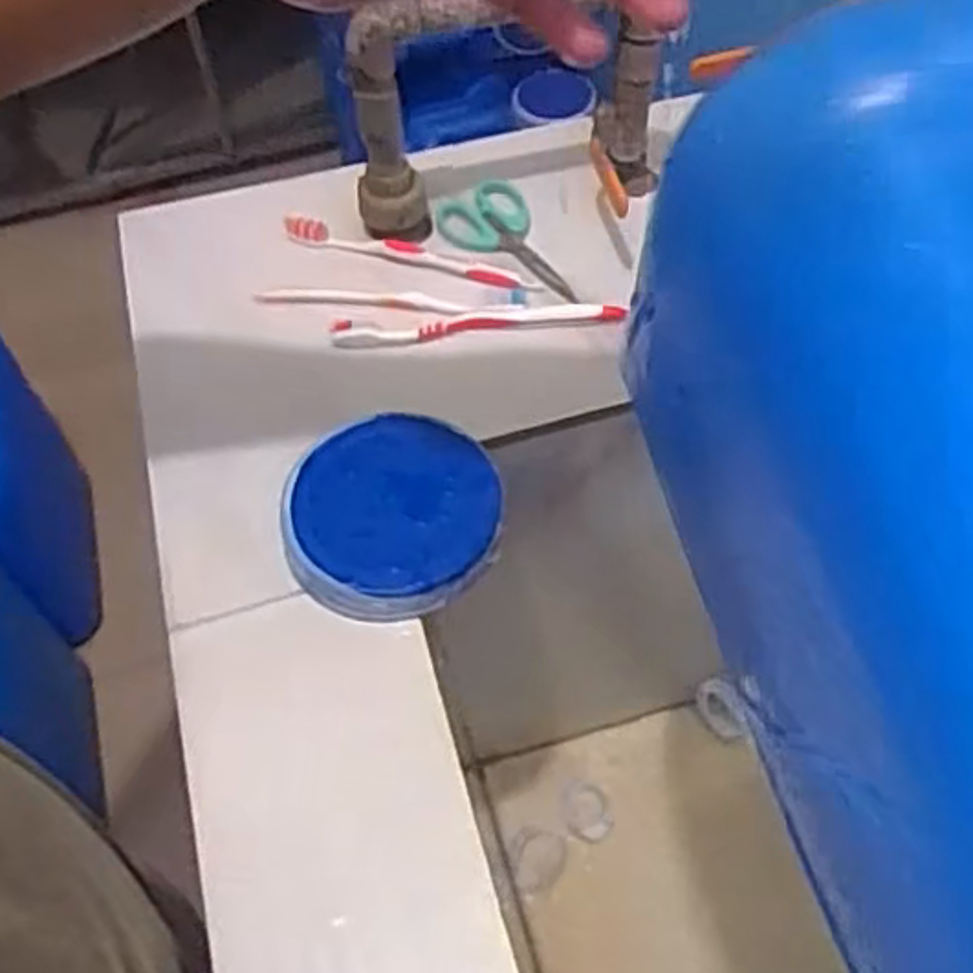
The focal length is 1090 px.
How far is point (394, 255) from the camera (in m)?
0.716
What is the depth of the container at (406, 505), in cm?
60.0
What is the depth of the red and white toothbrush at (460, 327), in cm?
69.0
